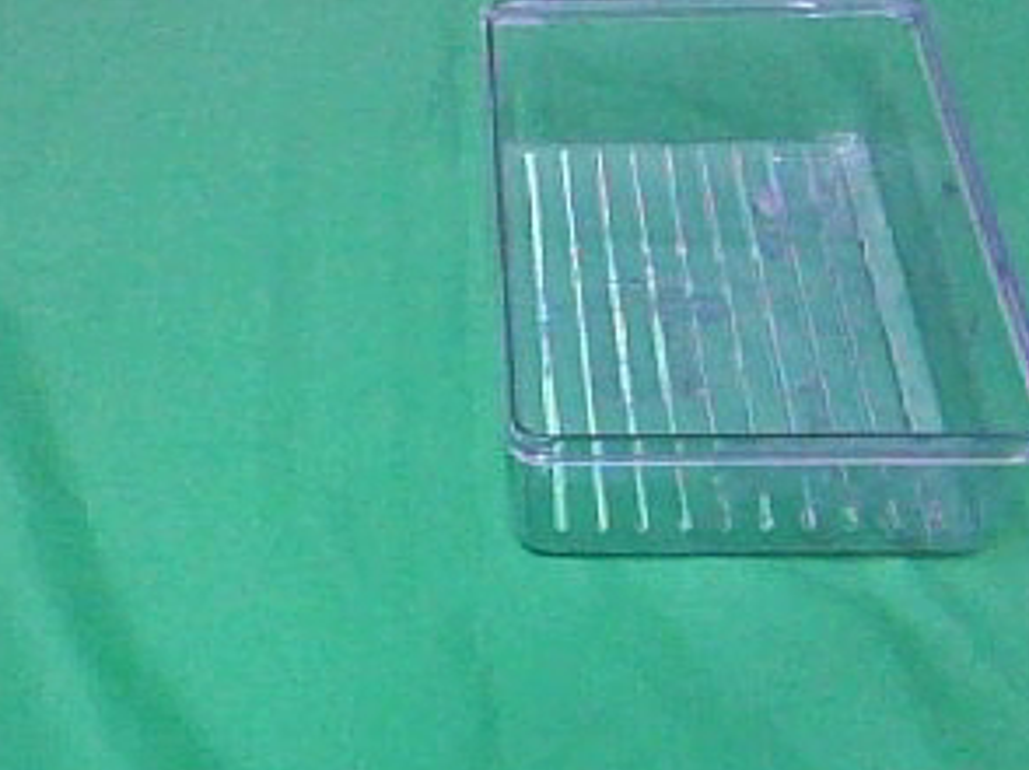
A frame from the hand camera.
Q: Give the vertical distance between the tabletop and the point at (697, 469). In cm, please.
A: 2 centimetres.
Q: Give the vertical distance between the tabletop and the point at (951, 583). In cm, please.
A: 0 centimetres.
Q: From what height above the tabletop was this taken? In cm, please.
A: 36 centimetres.
